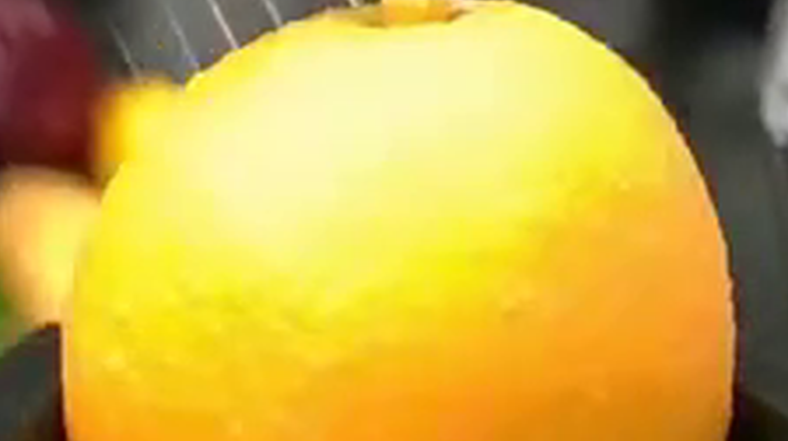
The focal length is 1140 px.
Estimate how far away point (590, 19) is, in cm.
55.3
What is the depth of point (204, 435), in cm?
8.0
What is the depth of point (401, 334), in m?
0.075
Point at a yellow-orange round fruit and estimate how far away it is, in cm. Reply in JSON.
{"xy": [404, 327], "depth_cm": 7.5}
